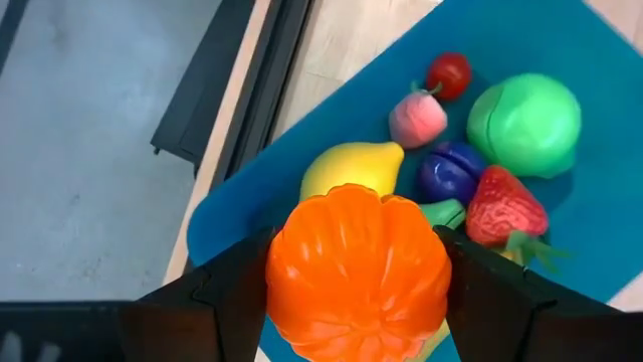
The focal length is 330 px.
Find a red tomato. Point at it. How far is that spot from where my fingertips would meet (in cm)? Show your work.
Where the fingertips would meet: pixel (354, 241), depth ≈ 11.0 cm
Red tomato: pixel (449, 70), depth ≈ 17.3 cm
Forward = object depth - fingertip depth = 17.3 - 11.0 = 6.3 cm
Right of the fingertips ≈ 5.7 cm
Down from the fingertips ≈ -8.0 cm
Total distance = √(forward² + right² + down²) = √(6.3² + 5.7² + (-8.0)²) = 11.7 cm
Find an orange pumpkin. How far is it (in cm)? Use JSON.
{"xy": [358, 269], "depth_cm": 7.4}
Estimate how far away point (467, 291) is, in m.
0.079
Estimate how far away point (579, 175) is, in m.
0.174
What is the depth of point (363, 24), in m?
0.201
